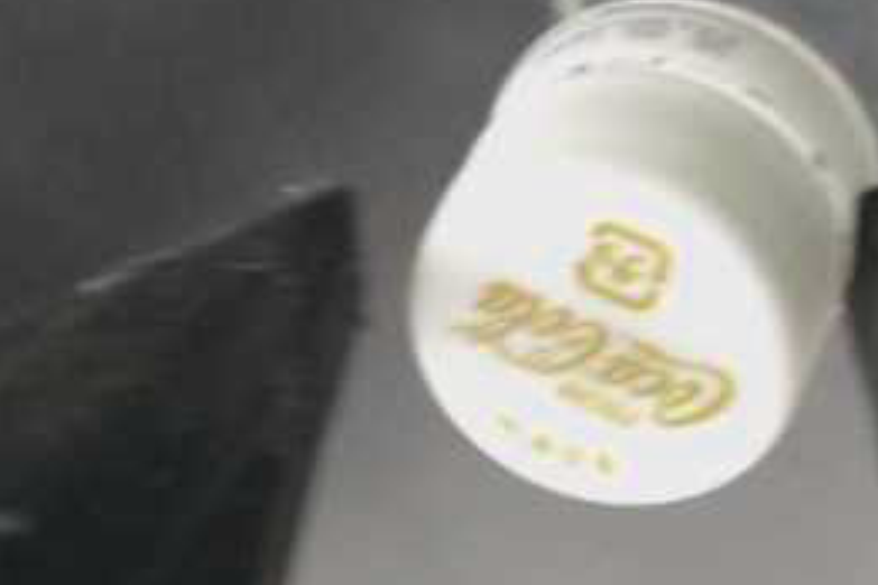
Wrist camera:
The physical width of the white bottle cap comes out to 28 mm.
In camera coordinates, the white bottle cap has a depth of 152 mm.
